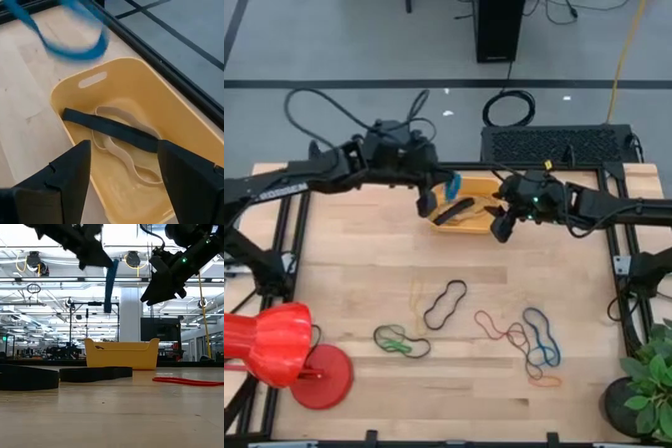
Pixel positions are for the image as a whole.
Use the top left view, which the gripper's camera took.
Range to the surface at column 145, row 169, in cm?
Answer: Looks like 27.2 centimeters.
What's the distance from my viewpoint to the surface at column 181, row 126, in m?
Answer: Approximately 0.260 meters.
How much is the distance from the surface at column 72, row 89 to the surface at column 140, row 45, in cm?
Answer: Best guess: 20.3 centimeters.
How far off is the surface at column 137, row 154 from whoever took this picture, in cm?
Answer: About 28.6 centimeters from the camera.
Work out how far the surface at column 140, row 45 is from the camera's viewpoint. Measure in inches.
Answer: Roughly 16.3 inches.
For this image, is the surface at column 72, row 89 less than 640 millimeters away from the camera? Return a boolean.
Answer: True
